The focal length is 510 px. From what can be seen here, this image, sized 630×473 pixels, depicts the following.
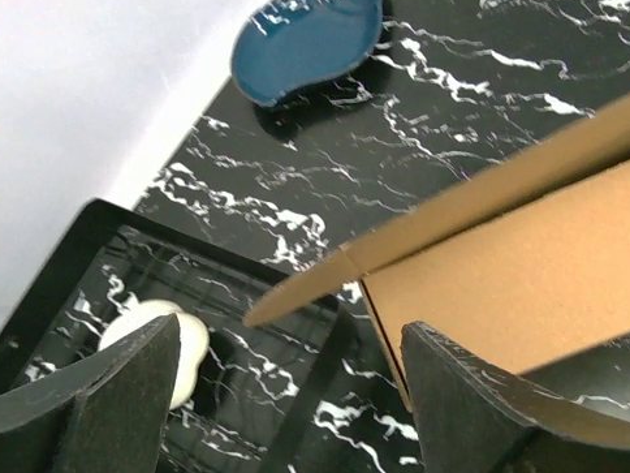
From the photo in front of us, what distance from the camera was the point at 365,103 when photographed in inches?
20.22

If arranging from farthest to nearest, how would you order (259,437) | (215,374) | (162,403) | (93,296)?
1. (93,296)
2. (215,374)
3. (259,437)
4. (162,403)

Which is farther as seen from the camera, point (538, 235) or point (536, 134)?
point (536, 134)

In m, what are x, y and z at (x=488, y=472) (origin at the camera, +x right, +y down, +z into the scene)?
(0.031, 0.042, 0.089)

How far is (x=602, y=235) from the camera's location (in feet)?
0.653

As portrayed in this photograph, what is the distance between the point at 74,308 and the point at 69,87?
21.6 cm

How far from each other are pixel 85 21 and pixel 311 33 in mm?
230

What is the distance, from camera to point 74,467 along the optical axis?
78 mm

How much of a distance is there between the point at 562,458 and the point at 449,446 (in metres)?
0.044

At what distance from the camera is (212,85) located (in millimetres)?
592

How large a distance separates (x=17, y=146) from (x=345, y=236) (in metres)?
0.308

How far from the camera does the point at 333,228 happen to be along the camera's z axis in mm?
459

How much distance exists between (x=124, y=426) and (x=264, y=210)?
39.8 centimetres

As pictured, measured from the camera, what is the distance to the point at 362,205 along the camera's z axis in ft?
1.512

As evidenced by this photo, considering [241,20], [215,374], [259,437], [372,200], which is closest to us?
[259,437]

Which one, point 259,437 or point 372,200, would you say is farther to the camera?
point 372,200

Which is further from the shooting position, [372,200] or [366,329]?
[372,200]

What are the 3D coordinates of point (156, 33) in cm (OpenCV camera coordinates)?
(-16.5, -21.1, 53.3)

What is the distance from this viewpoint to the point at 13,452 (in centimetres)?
6.4

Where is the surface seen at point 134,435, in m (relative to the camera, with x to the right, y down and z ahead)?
(-0.039, 0.043, 0.105)

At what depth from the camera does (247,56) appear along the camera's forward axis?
560mm

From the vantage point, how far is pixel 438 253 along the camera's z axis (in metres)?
0.213

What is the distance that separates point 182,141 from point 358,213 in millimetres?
235
